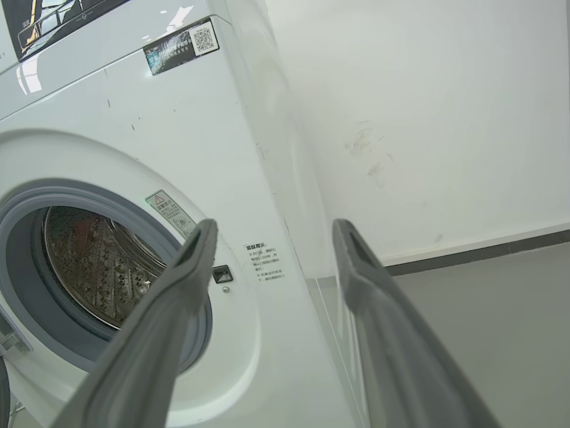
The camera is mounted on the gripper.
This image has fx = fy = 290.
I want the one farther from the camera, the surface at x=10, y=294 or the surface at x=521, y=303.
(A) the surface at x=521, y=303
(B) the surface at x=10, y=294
(A)
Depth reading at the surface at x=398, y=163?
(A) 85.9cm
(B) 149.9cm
(A)
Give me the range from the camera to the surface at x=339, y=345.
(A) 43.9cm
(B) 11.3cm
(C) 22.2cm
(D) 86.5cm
(A)
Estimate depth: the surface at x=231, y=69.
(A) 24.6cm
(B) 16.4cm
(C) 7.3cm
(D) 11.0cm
(A)
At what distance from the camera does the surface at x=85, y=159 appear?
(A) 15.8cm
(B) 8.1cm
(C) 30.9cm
(C)
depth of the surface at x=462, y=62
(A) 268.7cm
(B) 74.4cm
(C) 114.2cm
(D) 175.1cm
(B)
